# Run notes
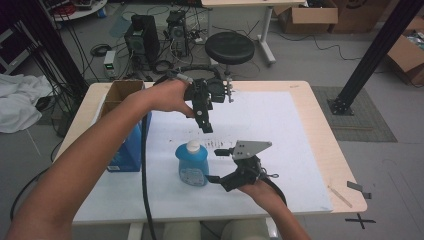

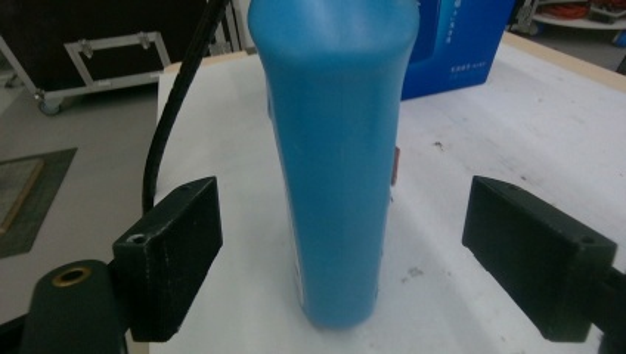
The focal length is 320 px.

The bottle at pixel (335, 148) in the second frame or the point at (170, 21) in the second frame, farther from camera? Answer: the point at (170, 21) in the second frame
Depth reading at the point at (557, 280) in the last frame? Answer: 0.068 meters
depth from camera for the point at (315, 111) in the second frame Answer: 0.089 meters
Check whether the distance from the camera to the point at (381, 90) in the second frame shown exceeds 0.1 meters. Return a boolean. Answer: false
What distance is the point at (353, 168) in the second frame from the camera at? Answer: 0.102 meters
